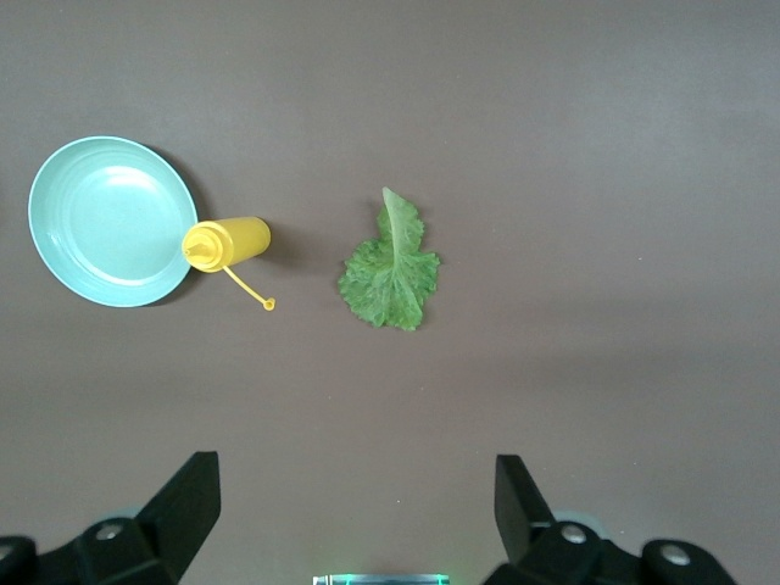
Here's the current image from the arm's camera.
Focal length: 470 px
To help someone find the yellow squeeze bottle seen at x=217, y=244, should I tell them to look right of the lettuce leaf in the image? Answer: no
Which way should the gripper move sideways to back away from the yellow squeeze bottle seen at x=217, y=244, right or left, from the camera's view? Answer: right
